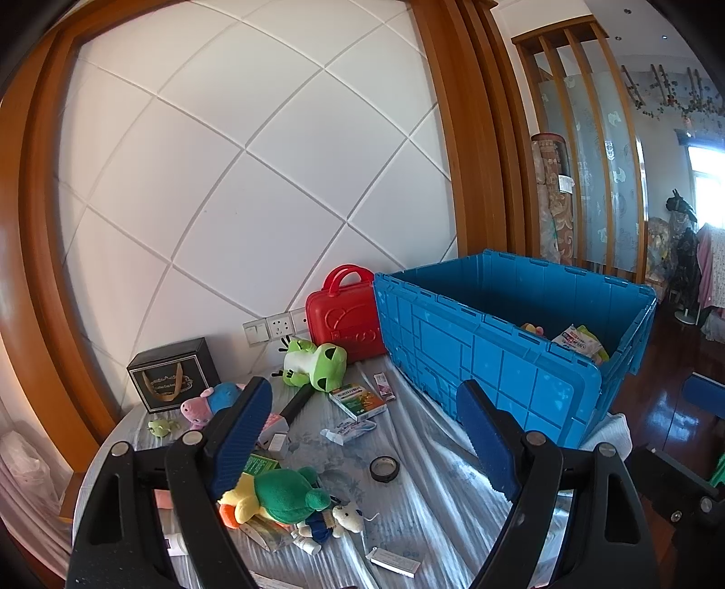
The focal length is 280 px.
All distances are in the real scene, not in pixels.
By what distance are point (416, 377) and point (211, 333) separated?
65.9 centimetres

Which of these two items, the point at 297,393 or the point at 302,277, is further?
the point at 302,277

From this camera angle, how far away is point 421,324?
1.697ft

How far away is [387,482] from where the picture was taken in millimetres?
447

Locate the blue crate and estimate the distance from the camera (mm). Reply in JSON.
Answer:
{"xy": [476, 345], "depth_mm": 377}

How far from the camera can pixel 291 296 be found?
0.902 meters

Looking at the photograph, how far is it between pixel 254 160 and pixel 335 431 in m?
0.796

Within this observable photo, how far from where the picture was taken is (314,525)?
0.337 m

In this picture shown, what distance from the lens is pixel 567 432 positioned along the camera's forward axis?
0.246 m

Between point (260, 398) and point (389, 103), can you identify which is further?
point (389, 103)

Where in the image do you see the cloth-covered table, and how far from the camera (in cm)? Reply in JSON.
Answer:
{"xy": [444, 489], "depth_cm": 40.5}

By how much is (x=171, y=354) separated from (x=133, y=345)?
0.690 ft

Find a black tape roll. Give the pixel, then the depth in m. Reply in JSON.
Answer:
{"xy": [384, 468], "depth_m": 0.472}

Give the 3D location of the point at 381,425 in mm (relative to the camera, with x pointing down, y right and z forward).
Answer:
(274, 48, 597)

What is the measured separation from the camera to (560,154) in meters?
1.023

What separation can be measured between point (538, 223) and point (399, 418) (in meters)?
1.101

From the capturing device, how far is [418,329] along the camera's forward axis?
53.2cm

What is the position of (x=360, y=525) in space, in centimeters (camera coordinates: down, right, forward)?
(35.2, 0.0, 34.4)

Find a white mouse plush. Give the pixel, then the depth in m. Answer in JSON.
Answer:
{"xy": [346, 522], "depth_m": 0.343}

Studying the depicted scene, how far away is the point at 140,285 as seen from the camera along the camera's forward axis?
0.684 meters

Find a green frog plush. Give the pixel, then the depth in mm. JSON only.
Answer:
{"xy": [317, 358], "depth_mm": 733}

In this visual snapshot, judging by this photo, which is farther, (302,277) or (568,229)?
(568,229)
